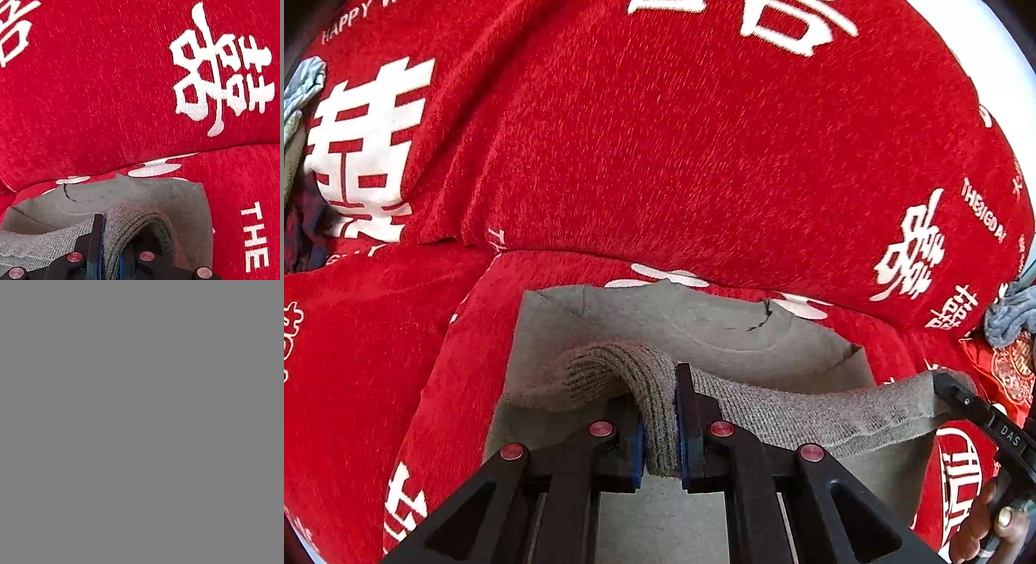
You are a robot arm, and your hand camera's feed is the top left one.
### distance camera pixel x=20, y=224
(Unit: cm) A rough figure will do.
31

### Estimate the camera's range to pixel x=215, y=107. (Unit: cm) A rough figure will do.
28

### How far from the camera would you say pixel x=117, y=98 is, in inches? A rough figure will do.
11

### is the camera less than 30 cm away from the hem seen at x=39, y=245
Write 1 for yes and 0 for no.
1

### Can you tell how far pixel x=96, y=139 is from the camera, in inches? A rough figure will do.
13

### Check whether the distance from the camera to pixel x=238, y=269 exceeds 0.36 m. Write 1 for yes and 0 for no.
0

